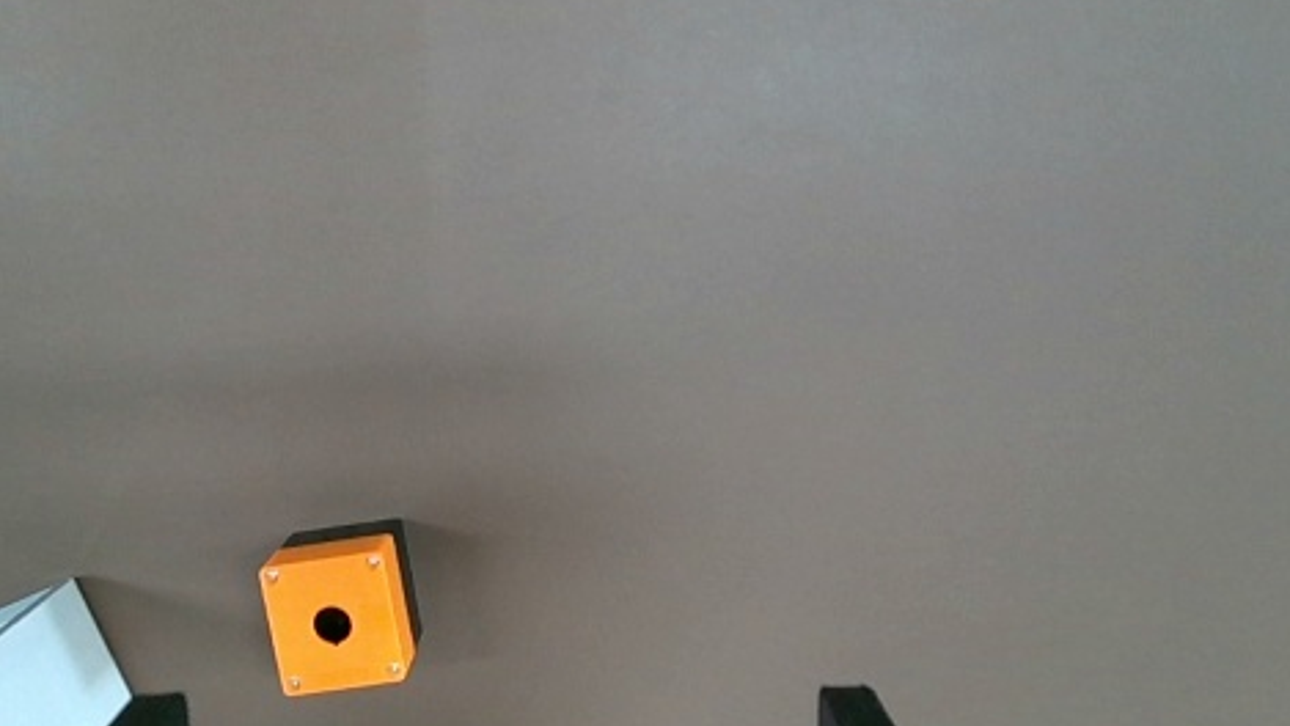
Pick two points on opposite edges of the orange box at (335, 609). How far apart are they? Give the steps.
Actual span ≈ 8.3 cm
Edges: (267, 621), (413, 597)
Span in pixels = √((413 - 267)² + (621 - 597)²) = 148 px
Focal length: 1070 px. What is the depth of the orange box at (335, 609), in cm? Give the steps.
Distance = focal length × actual span / span in pixels = 1070 × 8.3 / 148 = 60.0 cm
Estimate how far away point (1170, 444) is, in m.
0.641
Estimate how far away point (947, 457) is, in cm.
64.6
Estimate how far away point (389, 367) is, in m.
0.648
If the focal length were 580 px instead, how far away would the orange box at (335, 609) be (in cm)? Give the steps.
Distance = focal length × actual span / span in pixels = 580 × 8.3 / 148 = 32.5 cm
